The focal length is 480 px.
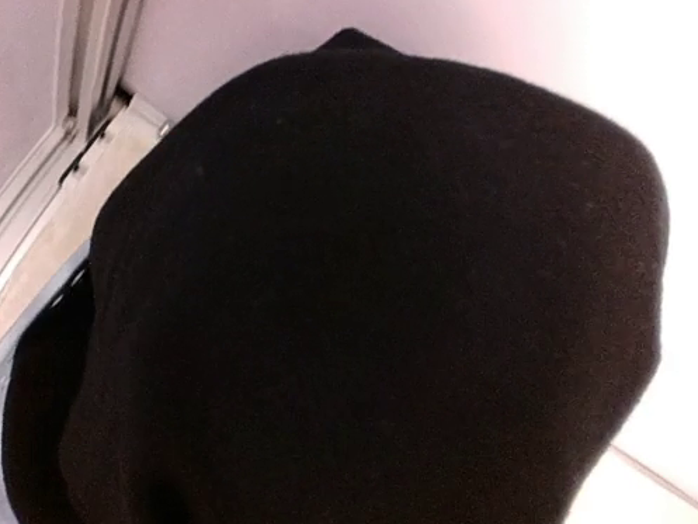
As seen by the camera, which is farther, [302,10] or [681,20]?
[302,10]

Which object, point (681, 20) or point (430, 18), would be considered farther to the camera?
point (430, 18)

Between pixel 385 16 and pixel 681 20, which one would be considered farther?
pixel 385 16

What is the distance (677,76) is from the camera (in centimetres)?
14.6

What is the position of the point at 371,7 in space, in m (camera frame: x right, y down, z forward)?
(0.009, -0.101, 0.178)

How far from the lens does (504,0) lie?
15.4 centimetres

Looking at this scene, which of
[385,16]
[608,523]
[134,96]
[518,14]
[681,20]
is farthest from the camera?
[608,523]

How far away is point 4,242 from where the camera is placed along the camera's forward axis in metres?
0.263

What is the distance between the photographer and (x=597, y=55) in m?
0.156

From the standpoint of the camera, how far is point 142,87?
0.283 metres

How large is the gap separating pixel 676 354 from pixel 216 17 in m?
0.360

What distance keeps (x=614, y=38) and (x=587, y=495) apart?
0.475 m

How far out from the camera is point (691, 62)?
0.139 metres

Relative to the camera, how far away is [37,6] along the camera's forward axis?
0.566ft

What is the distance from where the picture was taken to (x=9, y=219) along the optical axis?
0.875 feet

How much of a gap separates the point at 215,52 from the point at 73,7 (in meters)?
0.080

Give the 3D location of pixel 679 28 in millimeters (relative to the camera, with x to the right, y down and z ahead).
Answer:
(116, -79, 131)

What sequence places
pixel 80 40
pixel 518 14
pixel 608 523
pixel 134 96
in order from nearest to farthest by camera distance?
pixel 518 14, pixel 80 40, pixel 134 96, pixel 608 523

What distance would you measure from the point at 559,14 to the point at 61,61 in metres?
0.257

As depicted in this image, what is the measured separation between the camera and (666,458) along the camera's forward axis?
1.567 ft

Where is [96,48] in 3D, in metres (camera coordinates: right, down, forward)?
(-0.140, -0.117, 0.230)

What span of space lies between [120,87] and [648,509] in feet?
2.430

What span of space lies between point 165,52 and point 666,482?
76.2 centimetres
